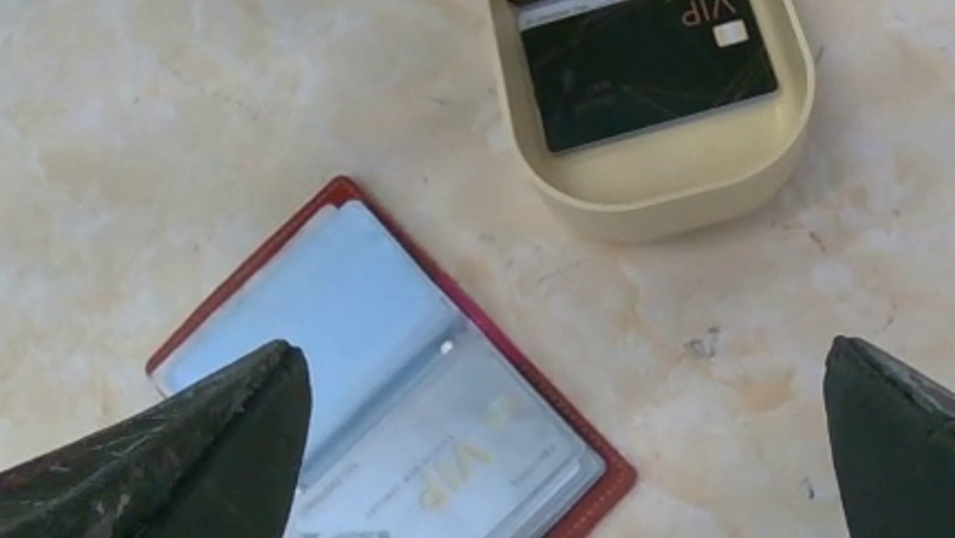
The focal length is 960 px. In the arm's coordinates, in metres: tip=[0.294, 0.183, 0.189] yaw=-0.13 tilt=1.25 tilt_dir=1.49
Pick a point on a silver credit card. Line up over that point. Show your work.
Silver credit card: at (415, 479)
Going straight down, the gripper lands at: (649, 489)
Error right in the image ≈ -0.075 m
Error up in the image ≈ 0.002 m
Image right, in the arm's axes = (cos(yaw), sin(yaw)) = (cos(-0.13), sin(-0.13)) = (0.992, -0.130)
Image up, in the arm's axes = (-sin(yaw), cos(yaw)) = (0.130, 0.992)
Move = error right × image right + error up × image up = -0.075 × (0.992, -0.130) + 0.002 × (0.130, 0.992) = (-0.074, 0.012) m
Target = tip + move = (0.294, 0.183) + (-0.074, 0.012) = (0.220, 0.195) m
Length of the move = √((-0.074)² + 0.012²) = 0.075 m
Lined up already (within 0.02 m)? 0.075 ≥ 0.02, so no
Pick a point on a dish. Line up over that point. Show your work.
Dish: at (660, 208)
Going straight down, the gripper lands at: (649, 489)
Error right in the image ≈ 0.008 m
Error up in the image ≈ 0.083 m
Image right, in the arm's axes = (cos(yaw), sin(yaw)) = (cos(-0.13), sin(-0.13)) = (0.992, -0.130)
Image up, in the arm's axes = (-sin(yaw), cos(yaw)) = (0.130, 0.992)
Move = error right × image right + error up × image up = 0.008 × (0.992, -0.130) + 0.083 × (0.130, 0.992) = (0.019, 0.081) m
Target = tip + move = (0.294, 0.183) + (0.019, 0.081) = (0.313, 0.264) m
Length of the move = √(0.019² + 0.081²) = 0.083 m
Lined up already (within 0.02 m)? 0.083 ≥ 0.02, so no
